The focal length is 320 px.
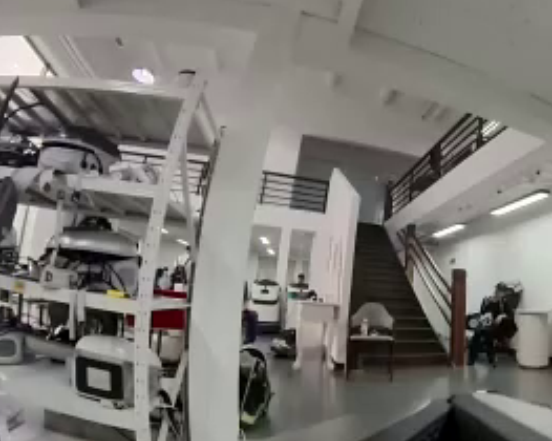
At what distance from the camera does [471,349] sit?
130.96 inches

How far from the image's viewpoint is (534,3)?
1.164 meters

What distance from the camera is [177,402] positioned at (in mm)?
1621

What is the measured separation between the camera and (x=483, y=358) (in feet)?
10.784

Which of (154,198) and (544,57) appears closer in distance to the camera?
(154,198)

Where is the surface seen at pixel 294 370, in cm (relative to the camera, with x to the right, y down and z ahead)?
(9.8, 146.7, 309.0)

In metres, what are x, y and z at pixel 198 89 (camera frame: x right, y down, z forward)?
(-0.329, -0.506, 1.334)

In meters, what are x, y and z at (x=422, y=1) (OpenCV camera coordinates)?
(0.689, -1.284, 1.511)

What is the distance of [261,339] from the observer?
4.640 metres

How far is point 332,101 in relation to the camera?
23.849ft

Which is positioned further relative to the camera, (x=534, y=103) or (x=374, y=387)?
(x=374, y=387)

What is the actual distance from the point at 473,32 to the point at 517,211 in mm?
3270

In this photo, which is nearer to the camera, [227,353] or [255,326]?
[227,353]

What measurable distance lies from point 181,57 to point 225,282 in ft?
13.173

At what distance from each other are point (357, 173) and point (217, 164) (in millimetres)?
6084

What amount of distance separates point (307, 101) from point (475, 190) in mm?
4866

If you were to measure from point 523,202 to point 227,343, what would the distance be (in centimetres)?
356.7

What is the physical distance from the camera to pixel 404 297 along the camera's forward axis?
14.350 ft

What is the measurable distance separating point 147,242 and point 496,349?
427.9cm

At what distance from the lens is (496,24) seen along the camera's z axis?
4.655 ft

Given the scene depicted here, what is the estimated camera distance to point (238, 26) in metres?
1.896

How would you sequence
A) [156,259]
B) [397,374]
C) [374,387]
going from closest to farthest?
[156,259] < [374,387] < [397,374]

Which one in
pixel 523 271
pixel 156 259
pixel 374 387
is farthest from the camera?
pixel 523 271
